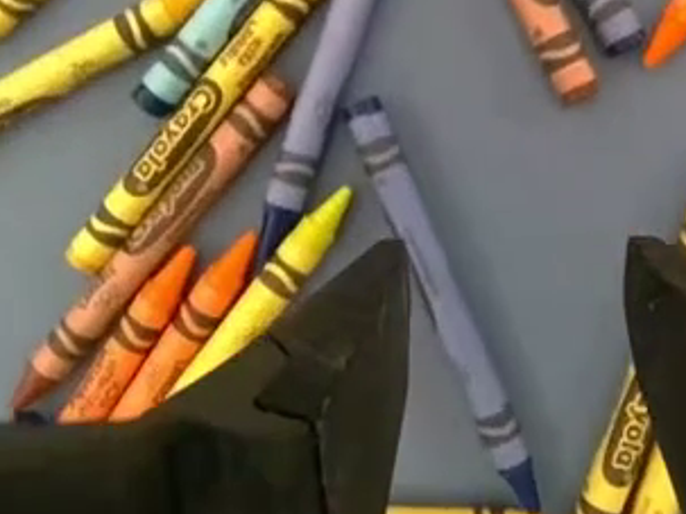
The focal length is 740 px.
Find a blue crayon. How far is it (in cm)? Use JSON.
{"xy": [370, 127], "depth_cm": 15.0}
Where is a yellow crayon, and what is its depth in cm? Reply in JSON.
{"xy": [148, 23], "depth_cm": 15.3}
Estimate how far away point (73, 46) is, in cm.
15.3
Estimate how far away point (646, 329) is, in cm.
9.6
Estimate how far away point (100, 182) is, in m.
0.16
